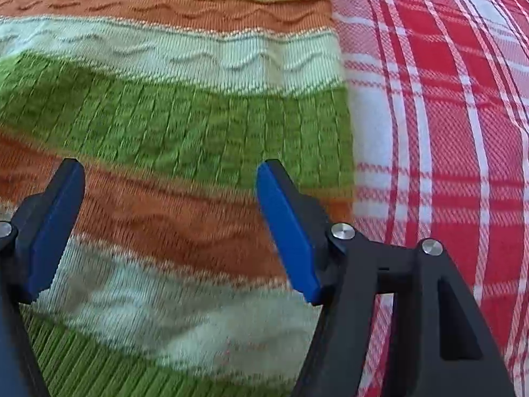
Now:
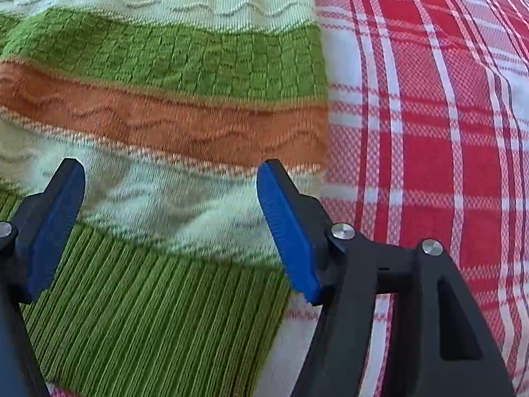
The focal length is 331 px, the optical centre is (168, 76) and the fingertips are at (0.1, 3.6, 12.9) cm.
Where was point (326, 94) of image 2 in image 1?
[352, 182]
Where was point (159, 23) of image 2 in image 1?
[152, 79]
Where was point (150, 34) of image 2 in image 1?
[141, 94]
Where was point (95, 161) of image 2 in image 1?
[74, 259]
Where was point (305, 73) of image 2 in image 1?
[329, 157]
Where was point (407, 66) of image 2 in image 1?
[442, 134]
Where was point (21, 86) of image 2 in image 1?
out of view
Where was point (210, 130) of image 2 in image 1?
[210, 231]
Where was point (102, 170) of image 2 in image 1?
[83, 270]
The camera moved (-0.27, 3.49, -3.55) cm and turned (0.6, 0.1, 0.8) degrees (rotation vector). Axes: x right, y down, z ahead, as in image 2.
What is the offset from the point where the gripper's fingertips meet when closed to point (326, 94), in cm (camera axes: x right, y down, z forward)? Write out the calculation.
Same point in image 1: (352, 182)
Lens distortion: too large to triangulate
Estimated depth ~ 14.9 cm
Right of the camera ~ 7.8 cm
Down from the camera ~ 0.9 cm
From the fingertips = (right, down, depth) - fingertips = (7.8, 0.9, 14.9) - (0.1, 3.6, 12.9) = (7.7, -2.7, 2.0) cm
Between the fingers? no
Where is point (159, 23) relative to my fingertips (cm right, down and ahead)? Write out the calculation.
Same point in image 1: (152, 79)
Lens distortion: small
Without the rotation = (152, 79) rotated by (-0.6, -0.1, -0.8) degrees = (151, 83)
Shift in y = 83 - 23 = 60 px
Pixels from centre = 83 - 76 = 7 px
Depth = (focal length * move down - pixels from centre * move ahead) / shift = (331 * 3.49 - 7 * (-3.55)) / 60 = (1155.19 - (-24.85)) / 60 = 1180.04 / 60 = 19.7 cm
Right of the camera = (x - centre x) * depth / focal length = (159 - 168) * 19.7 / 331 = -0.5 cm
Down from the camera = (y - centre y) * depth / focal length = (23 - 76) * 19.7 / 331 = -3.2 cm
From the fingertips = (right, down, depth) - fingertips = (-0.5, -3.2, 19.7) - (0.1, 3.6, 12.9) = (-0.6, -6.8, 6.8) cm
Between the fingers? no
